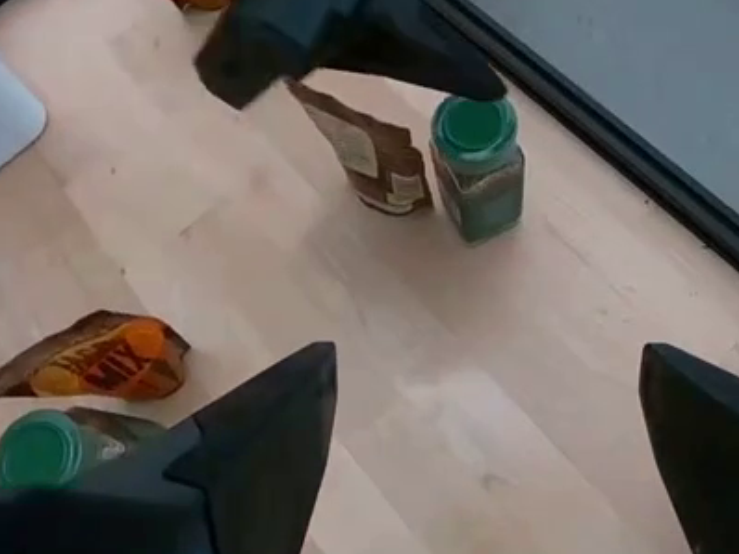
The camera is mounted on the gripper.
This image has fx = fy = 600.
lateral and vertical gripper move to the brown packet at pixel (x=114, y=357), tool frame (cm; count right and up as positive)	(-19.3, -11.8)
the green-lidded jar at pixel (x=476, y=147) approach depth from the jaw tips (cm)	21.0
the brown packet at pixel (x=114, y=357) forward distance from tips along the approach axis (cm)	20.6
